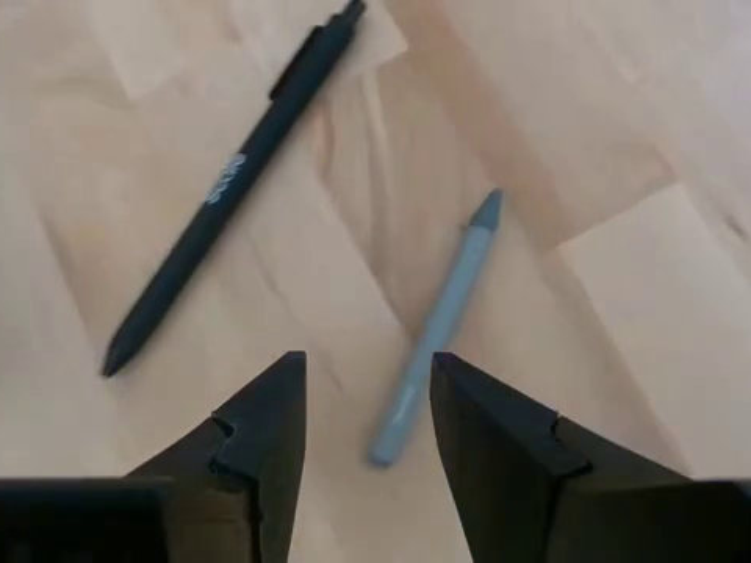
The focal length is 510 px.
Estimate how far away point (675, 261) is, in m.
0.14
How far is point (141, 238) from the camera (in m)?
0.17
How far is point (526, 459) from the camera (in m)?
0.07
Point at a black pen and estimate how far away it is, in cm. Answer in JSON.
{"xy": [229, 188], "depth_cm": 16.0}
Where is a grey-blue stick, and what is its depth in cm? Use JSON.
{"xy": [438, 330], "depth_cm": 14.7}
